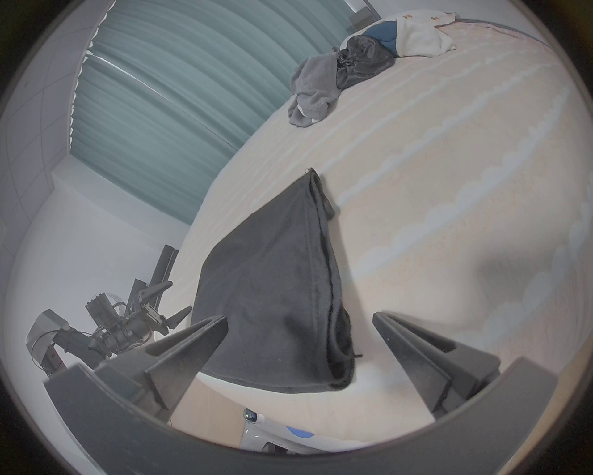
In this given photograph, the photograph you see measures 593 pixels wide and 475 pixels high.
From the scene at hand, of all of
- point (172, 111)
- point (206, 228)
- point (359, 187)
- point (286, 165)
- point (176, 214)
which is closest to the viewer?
point (359, 187)

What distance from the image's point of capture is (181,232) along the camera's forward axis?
222.3cm

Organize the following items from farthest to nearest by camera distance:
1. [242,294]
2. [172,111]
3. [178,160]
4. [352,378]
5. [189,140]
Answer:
[178,160]
[189,140]
[172,111]
[242,294]
[352,378]

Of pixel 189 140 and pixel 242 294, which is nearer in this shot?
pixel 242 294

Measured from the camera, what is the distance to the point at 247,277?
0.181m

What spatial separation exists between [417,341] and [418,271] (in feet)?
0.162

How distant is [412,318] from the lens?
3.01 inches

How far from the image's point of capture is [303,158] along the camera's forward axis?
26.1 centimetres

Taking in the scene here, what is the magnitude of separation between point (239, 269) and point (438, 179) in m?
0.231

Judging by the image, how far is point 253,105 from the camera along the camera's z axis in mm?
1156

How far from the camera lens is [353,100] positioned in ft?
0.809

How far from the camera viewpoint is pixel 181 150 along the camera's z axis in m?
1.375

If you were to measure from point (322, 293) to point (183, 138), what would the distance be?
1.978 m

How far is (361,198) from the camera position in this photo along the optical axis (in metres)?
0.142

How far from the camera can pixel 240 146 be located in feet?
4.755

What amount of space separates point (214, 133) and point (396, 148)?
1.757 m

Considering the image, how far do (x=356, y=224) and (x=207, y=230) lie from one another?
1.813ft

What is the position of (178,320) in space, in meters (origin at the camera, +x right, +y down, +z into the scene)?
(-0.278, 0.194, 0.298)

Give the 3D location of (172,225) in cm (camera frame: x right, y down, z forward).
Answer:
(-194.3, -18.8, 213.7)

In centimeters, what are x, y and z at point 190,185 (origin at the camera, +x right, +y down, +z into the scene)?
(-133.7, -66.5, 174.4)

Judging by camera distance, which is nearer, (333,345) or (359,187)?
(333,345)

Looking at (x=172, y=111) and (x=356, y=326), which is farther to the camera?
(x=172, y=111)

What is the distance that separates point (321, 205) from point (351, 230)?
0.126 ft
